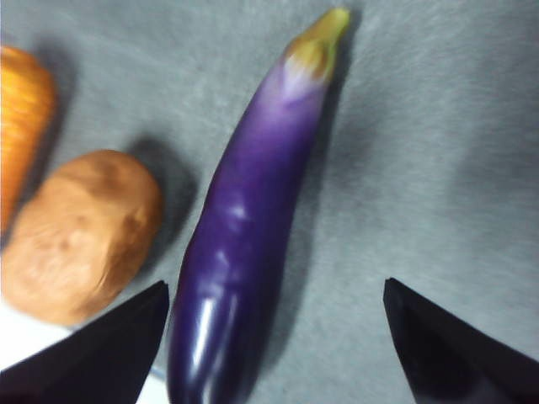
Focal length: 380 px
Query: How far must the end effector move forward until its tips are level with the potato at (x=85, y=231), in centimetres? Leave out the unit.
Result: 4.6
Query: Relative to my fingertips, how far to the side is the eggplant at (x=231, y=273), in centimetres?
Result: left 1.8
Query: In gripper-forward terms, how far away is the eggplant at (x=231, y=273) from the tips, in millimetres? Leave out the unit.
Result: 21
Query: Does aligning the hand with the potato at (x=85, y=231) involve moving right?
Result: No.
